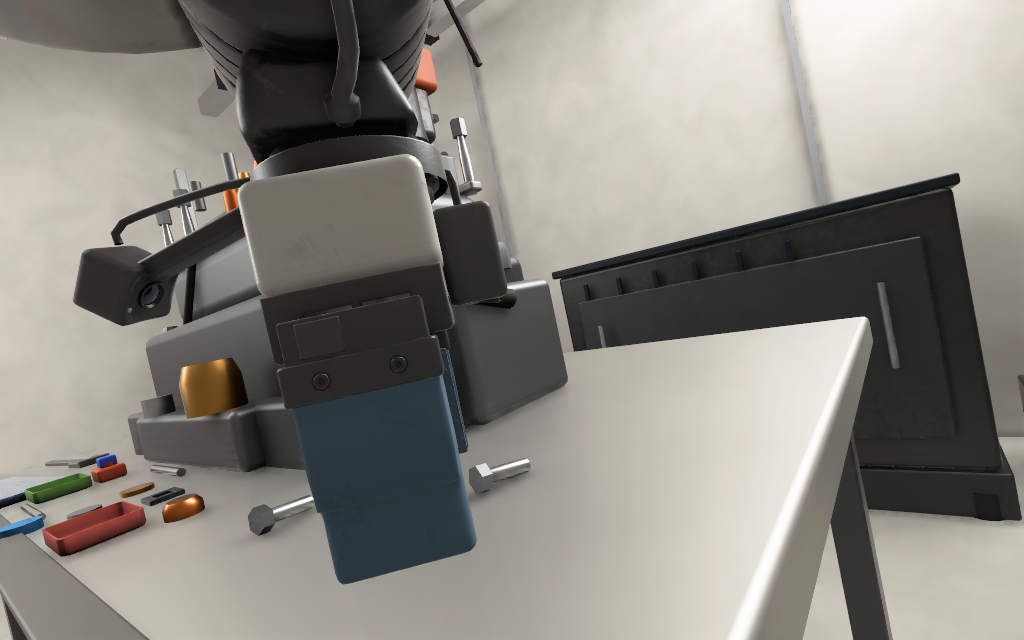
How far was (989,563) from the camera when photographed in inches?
57.81

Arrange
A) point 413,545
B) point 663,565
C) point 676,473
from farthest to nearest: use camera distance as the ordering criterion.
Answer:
point 676,473
point 663,565
point 413,545

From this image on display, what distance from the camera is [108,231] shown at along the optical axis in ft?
12.175

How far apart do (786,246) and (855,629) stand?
1.282 metres

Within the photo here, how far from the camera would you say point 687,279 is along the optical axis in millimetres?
2185

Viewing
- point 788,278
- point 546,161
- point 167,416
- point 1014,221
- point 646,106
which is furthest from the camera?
point 546,161

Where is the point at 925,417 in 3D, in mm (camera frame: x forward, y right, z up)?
(1733, 1440, -340)

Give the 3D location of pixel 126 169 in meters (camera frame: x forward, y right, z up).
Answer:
(3.854, -2.985, 1.165)

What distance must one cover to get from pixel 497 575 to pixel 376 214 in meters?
0.303

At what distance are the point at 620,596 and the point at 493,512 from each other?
186 millimetres

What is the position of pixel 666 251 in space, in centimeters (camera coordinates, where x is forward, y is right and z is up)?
(220.3, 68.4, 30.3)

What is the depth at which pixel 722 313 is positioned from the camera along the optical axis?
2095 mm

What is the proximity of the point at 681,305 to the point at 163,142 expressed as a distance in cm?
429.7

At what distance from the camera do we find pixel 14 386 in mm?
3214

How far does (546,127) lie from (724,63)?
116.8 cm

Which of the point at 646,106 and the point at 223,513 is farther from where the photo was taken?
the point at 646,106

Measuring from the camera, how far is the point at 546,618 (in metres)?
0.298

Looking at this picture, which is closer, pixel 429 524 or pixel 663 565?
pixel 429 524

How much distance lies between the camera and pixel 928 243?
167.5 cm

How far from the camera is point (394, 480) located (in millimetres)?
132

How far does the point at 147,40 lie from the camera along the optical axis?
19.5 centimetres

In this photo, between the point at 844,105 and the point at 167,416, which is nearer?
the point at 167,416

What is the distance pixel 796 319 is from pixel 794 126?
3.964ft
